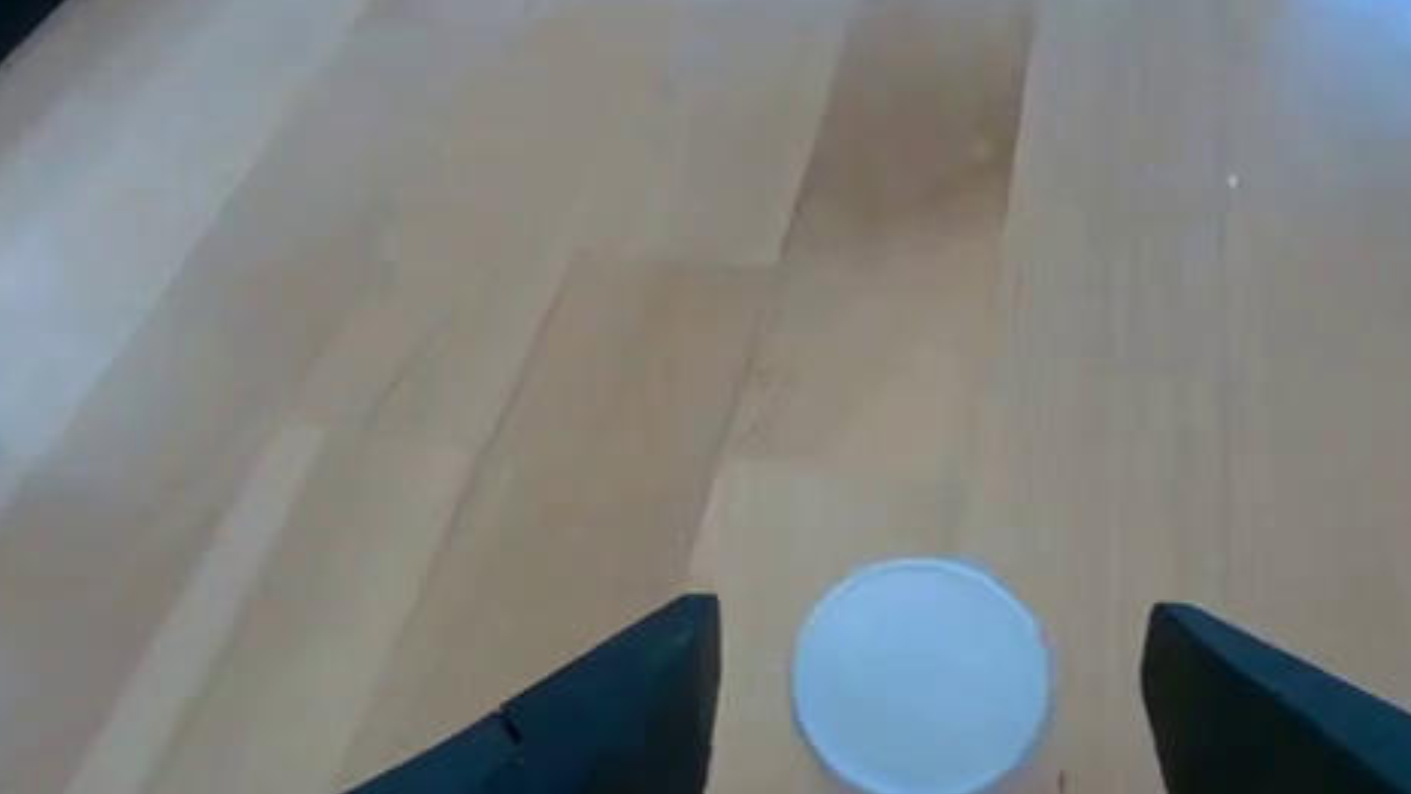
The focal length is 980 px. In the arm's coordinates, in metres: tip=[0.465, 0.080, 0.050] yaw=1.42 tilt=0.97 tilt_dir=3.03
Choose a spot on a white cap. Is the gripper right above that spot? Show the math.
White cap: pixel (921, 680)
Spot straight below the gripper: (938, 646)
Error right in the image ≈ -0.002 m
Error up in the image ≈ -0.006 m
Image right, in the arm's axes = (cos(yaw), sin(yaw)) = (cos(1.42), sin(1.42)) = (0.150, 0.989)
Image up, in the arm's axes = (-sin(yaw), cos(yaw)) = (-0.989, 0.150)
Move = error right · image right + error up · image up = -0.002 · (0.150, 0.989) + (-0.006) · (-0.989, 0.150) = (0.006, -0.003) m
New position = tip + move = (0.465, 0.080) + (0.006, -0.003) = (0.471, 0.077) m
Length of the move = √(0.006² + (-0.003)²) = 0.007 m
Lined up (within 0.02 m)? 0.007 < 0.02, so yes
